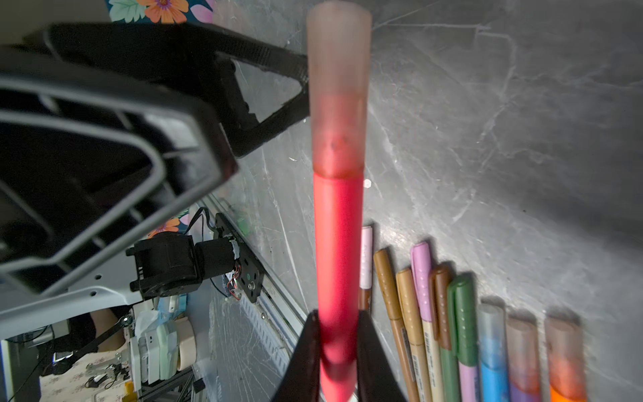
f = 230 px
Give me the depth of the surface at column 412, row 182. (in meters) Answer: about 0.194 m
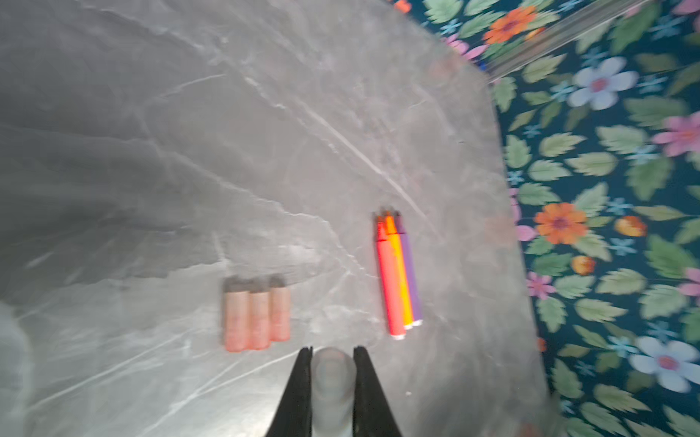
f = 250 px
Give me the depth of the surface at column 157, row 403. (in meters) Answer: about 0.144 m
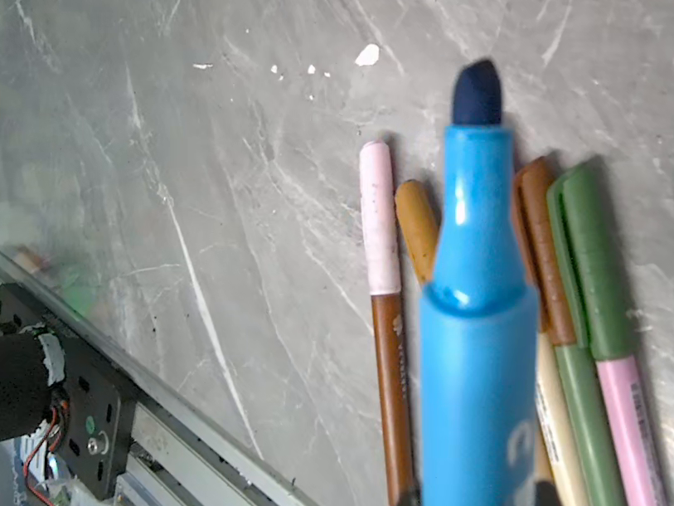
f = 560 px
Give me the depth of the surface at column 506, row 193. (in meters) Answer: about 0.061 m
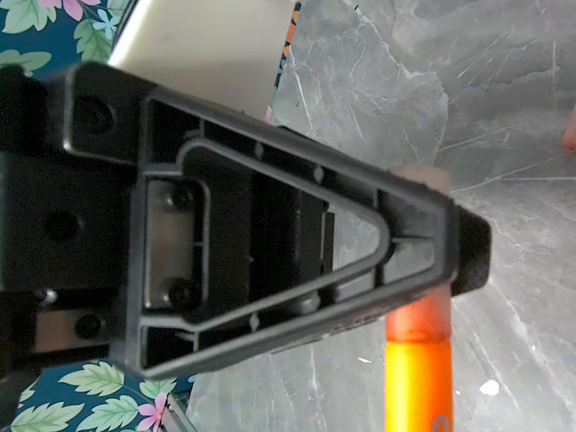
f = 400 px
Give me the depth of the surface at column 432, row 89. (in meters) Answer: about 0.351 m
